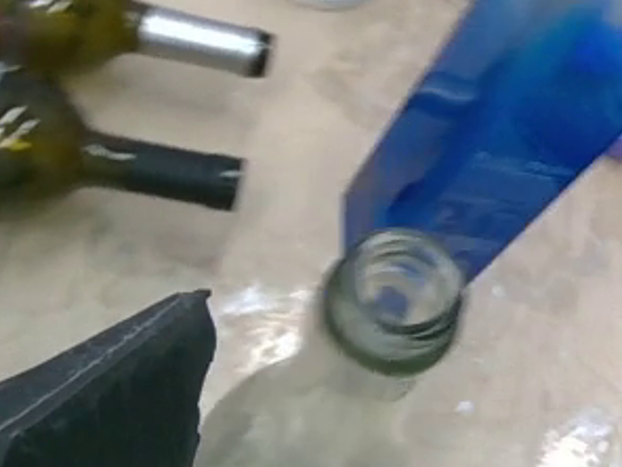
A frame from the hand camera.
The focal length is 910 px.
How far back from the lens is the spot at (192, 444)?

It's about 15.0 cm away.

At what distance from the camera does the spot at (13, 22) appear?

Depth: 49.9 cm.

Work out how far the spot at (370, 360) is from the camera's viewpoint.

It's about 19.8 cm away.

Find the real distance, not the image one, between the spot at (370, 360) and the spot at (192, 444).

Approximately 5.7 cm.

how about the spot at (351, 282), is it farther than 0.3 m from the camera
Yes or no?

no

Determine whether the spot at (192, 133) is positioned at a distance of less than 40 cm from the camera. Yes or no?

no

